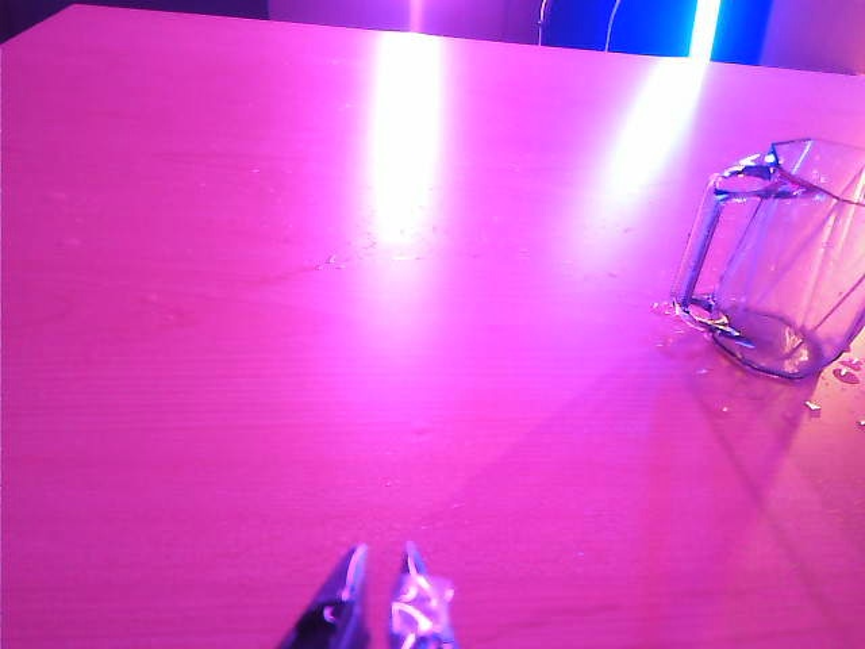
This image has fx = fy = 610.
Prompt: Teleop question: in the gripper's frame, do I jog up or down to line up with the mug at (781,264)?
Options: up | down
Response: down

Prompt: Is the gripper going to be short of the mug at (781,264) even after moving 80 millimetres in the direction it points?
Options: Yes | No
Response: Yes

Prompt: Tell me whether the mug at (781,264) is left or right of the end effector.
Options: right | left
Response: right

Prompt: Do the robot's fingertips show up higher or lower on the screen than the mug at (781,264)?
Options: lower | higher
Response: lower

